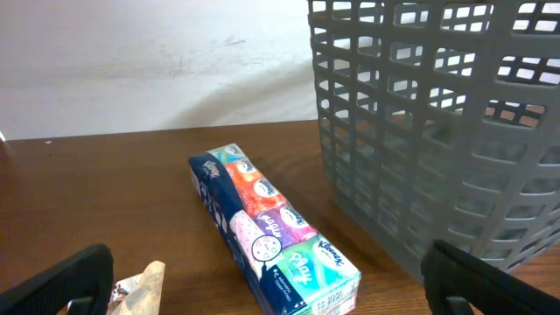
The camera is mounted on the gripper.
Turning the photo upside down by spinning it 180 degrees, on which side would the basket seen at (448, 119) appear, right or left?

left

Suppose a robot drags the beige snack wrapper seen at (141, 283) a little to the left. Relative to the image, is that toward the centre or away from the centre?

away from the centre

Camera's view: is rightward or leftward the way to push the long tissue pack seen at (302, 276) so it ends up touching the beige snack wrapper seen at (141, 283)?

leftward

